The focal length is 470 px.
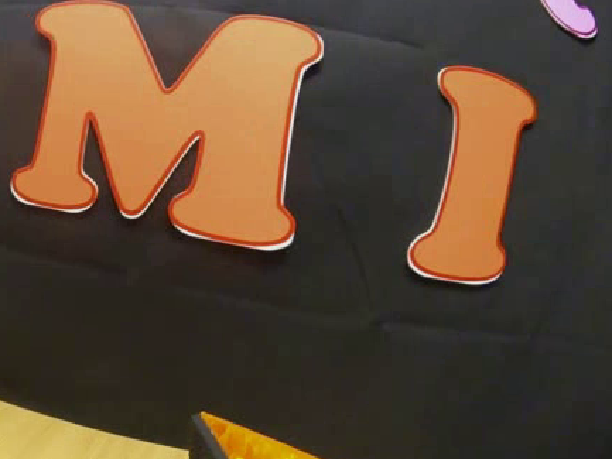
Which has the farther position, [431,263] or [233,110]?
[431,263]

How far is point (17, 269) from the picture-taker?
50.2 cm

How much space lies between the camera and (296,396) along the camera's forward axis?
0.590 metres

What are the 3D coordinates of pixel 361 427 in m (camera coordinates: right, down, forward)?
(0.112, 0.316, 0.618)

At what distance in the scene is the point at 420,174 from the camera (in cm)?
55.0

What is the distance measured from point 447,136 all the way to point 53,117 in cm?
49.8

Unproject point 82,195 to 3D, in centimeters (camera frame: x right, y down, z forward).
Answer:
(-26.6, -4.7, 49.4)

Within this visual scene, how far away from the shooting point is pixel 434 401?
2.035 ft

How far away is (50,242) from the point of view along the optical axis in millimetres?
501

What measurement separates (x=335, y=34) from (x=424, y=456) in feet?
2.294

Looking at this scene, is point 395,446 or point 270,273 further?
point 395,446

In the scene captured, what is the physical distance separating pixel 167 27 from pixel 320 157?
25.5cm

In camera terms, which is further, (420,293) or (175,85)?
(420,293)

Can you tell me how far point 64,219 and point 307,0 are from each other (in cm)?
44.6

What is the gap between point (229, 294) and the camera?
54.4 centimetres

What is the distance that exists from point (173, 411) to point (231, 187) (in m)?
0.364

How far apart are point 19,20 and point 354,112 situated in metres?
0.462

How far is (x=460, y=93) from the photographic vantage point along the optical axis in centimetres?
54.6

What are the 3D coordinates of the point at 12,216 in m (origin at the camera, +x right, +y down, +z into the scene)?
(-0.370, -0.018, 0.488)

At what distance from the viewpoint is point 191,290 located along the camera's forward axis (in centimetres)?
53.6

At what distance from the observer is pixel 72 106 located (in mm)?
480
